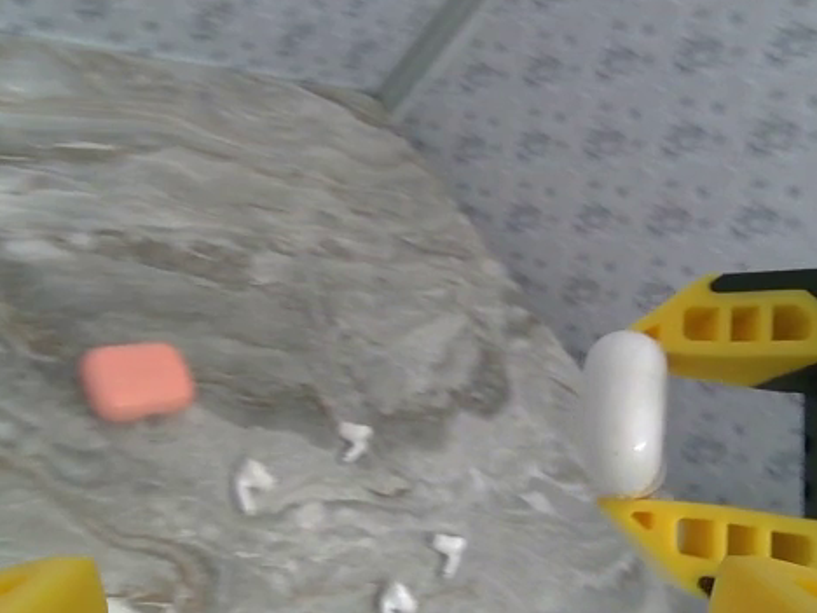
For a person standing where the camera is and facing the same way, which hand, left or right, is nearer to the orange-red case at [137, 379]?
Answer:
left
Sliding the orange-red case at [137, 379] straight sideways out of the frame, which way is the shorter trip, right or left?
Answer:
left
